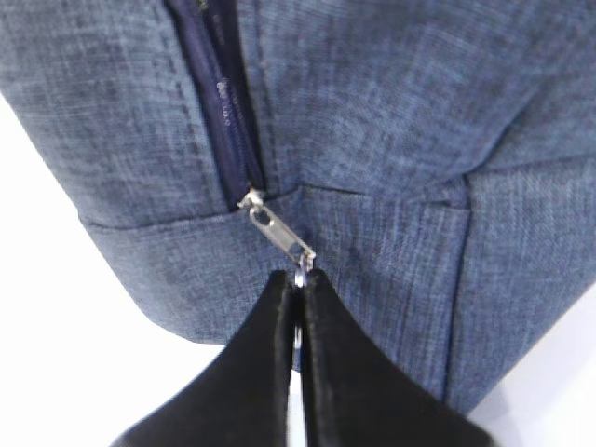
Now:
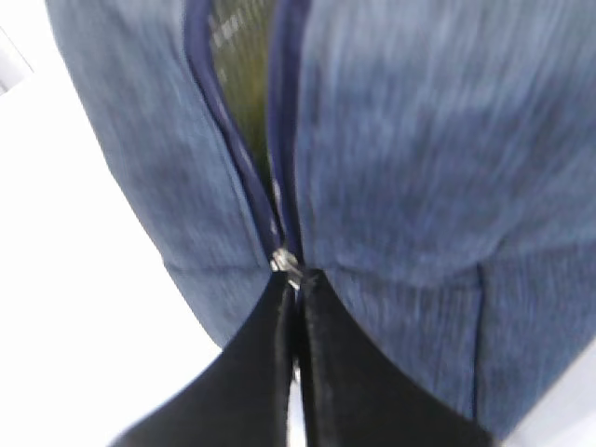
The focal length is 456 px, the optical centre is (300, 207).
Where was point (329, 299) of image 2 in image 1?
on the gripper
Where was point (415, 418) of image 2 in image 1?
on the gripper
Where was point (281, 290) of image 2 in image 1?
on the gripper
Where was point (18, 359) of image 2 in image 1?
out of view
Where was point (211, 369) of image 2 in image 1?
on the gripper
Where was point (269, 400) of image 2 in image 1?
on the gripper
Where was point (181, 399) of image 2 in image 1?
on the gripper
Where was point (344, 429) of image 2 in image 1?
on the gripper
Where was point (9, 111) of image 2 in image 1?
out of view
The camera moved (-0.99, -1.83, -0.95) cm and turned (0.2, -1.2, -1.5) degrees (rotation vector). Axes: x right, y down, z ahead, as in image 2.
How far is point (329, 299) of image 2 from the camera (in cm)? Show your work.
Match in image 1: it moves with the camera, so can't triangulate
Depth ≈ 10.0 cm
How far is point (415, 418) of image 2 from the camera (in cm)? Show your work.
Match in image 1: it moves with the camera, so can't triangulate
Depth ≈ 6.1 cm
